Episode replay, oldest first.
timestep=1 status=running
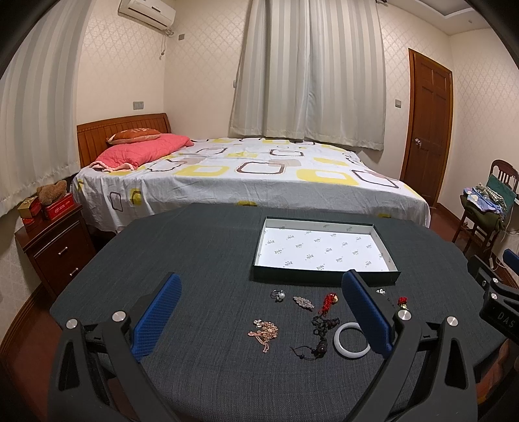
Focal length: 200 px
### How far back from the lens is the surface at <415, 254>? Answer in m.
0.45

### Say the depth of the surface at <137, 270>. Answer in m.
0.39

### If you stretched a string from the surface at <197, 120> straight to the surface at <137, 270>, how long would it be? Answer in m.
2.08

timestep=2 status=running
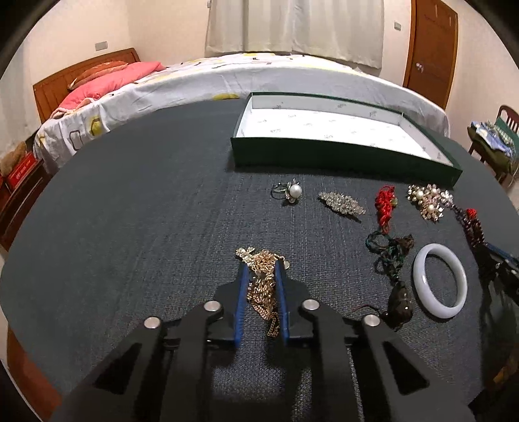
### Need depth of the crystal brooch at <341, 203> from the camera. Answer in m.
0.16

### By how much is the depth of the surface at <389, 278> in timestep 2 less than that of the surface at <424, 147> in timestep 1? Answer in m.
1.57

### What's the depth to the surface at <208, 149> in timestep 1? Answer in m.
1.46

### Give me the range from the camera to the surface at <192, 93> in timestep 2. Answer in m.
0.49

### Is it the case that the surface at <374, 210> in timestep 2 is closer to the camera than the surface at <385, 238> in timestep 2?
no

